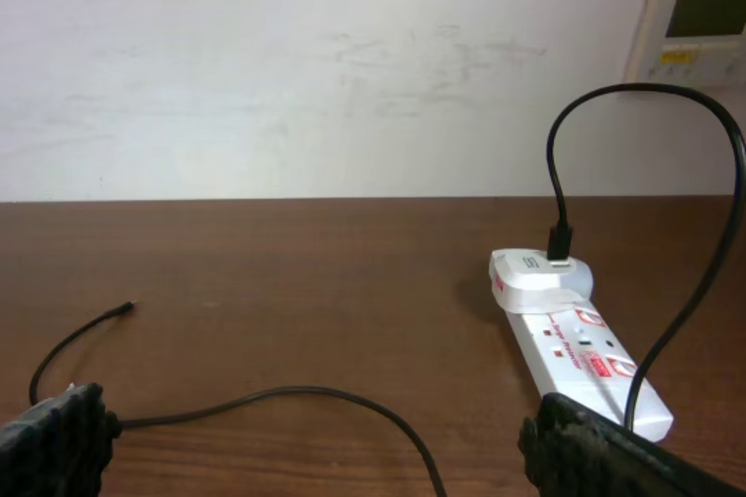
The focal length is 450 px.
The side of the gripper that the white adapter near (580,363) is on is the right.
Along the tool axis, the white adapter near (580,363) sits beyond the tool tip by 17 centimetres.
